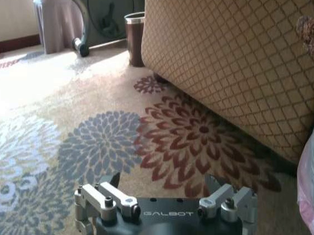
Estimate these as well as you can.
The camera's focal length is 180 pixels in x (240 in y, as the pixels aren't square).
What is the distance between the camera and the point at (284, 201)? A rough figure will do. Spell it out. Forty-seven centimetres
please estimate depth for the dark-brown cylindrical bin at (135, 39)
A rough figure will do. Spell it out. One hundred twenty-three centimetres
Which lies at a shorter distance from the camera: the point at (161, 69) or the point at (207, 143)? The point at (207, 143)
Please report the distance between the lens and the point at (225, 20). A rough figure will do. Spell it out. Fifty-eight centimetres
